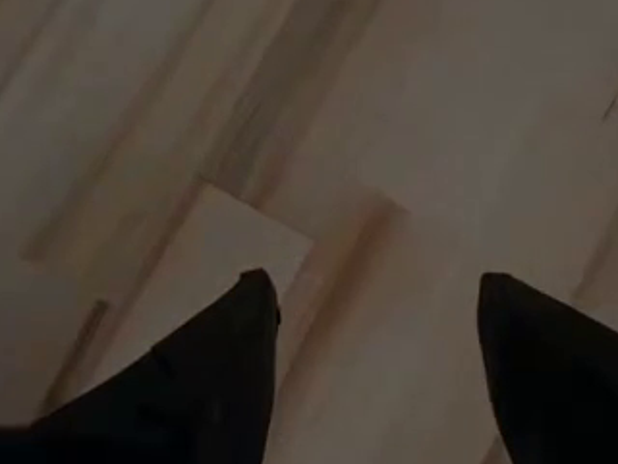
1. Give me the direct distance from the point at x=10, y=26 to the point at x=101, y=155. Report lengths in centimeters. Answer in a sentence.
The distance is about 5.1 cm.
2. Which is nearest the camera out of the point at x=549, y=155 and the point at x=250, y=376? Answer in a sentence.
The point at x=250, y=376 is closer to the camera.
3. Can you tell how far the point at x=10, y=26 is from the camera? Report lengths in centimeters. Tell me briefly.
Estimated at 20.2 cm.
4. How far do you reckon the point at x=532, y=273 is from the point at x=549, y=155? Report lengths in centimeters. Answer in a sentence.
It comes to 4.3 cm.
5. Please tell me the depth of the point at x=101, y=155 as seen from the camera. Report lengths in centimeters. Tell me briefly.
Estimated at 20.7 cm.
